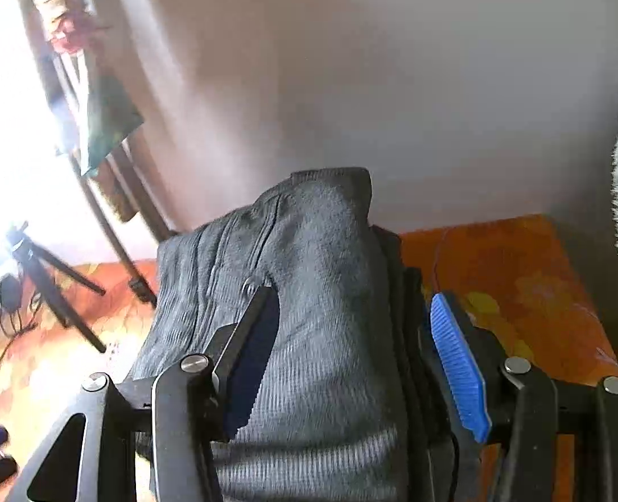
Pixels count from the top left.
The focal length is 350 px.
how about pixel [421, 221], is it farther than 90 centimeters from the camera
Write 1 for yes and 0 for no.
0
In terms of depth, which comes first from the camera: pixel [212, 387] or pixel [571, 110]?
pixel [212, 387]
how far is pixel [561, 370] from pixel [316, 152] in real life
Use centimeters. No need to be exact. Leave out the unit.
32
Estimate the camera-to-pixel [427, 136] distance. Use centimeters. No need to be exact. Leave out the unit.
31
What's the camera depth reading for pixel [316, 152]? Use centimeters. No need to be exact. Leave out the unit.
35
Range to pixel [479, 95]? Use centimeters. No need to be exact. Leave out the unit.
27
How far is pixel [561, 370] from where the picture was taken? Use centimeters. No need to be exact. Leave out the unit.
25
